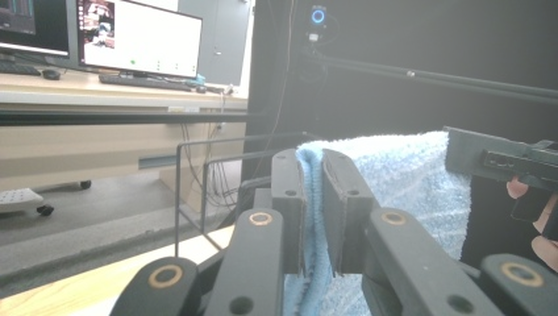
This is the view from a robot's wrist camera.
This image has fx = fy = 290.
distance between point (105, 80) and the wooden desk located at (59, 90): 27 centimeters
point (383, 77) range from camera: 121 centimeters
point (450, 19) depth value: 101 centimeters
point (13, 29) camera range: 125 centimeters
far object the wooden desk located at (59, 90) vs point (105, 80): point (105, 80)
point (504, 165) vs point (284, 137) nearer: point (504, 165)
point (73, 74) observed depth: 138 centimeters
